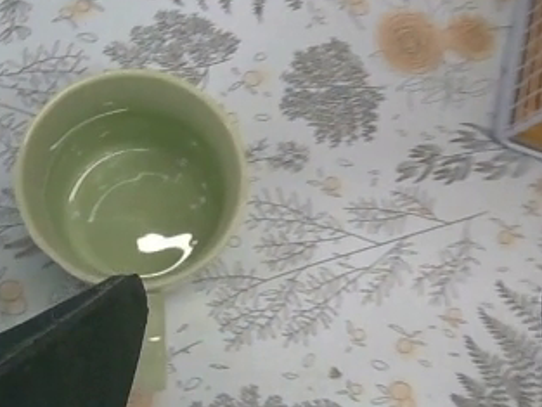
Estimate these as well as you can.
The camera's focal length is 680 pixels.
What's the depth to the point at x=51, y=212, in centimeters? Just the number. 30.1
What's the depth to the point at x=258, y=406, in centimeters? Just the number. 34.5
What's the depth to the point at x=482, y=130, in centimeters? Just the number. 39.4
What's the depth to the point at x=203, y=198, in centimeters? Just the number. 35.2
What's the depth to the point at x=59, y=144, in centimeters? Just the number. 29.5
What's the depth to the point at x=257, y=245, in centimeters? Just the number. 36.1
